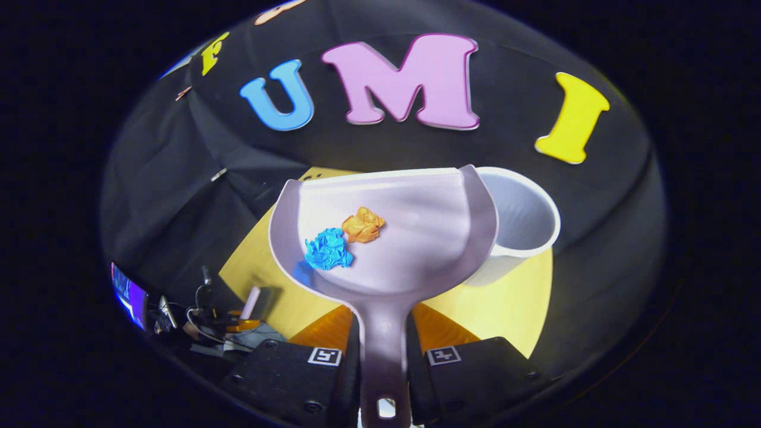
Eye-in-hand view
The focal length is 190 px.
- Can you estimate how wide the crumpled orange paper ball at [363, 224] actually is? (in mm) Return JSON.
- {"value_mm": 40}
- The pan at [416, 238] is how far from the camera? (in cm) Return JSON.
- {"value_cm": 17.2}
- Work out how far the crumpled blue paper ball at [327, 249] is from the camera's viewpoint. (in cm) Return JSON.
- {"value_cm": 16.9}
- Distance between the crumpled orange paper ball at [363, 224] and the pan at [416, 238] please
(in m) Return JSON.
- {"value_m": 0.051}
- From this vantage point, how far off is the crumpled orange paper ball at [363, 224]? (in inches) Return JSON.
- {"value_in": 7.0}
